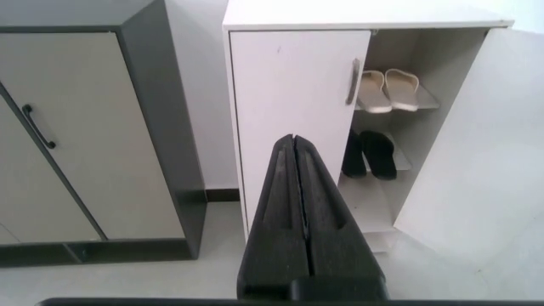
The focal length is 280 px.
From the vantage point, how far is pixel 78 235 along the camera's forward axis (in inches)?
33.37

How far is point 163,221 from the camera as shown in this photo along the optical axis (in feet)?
2.670

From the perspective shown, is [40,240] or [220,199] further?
[220,199]

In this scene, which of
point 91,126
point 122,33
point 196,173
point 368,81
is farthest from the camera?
point 196,173

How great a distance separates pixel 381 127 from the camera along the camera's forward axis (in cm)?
96.1

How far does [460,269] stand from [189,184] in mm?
970

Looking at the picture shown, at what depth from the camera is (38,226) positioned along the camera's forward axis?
82.1 centimetres

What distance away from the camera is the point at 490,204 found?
0.667 meters

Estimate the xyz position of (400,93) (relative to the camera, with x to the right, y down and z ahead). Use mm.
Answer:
(331, -157, 699)

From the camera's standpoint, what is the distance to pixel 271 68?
1.728 ft

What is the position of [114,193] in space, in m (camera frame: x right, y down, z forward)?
(-0.401, 0.097, 0.730)

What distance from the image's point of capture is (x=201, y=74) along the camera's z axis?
0.828 metres

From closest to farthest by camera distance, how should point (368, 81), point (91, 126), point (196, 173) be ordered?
point (91, 126)
point (368, 81)
point (196, 173)

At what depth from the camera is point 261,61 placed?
0.517 m

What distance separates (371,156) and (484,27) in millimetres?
412

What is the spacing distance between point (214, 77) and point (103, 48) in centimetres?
37.2

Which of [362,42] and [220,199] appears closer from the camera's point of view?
[362,42]

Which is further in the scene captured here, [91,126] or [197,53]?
[197,53]

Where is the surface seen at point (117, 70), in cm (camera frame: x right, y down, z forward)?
(-27.6, -15.7, 51.4)

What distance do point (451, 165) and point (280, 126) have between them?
0.442 metres

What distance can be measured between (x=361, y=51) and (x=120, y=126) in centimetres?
50.7

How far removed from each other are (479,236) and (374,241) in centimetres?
34.3

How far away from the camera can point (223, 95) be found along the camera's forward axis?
866mm
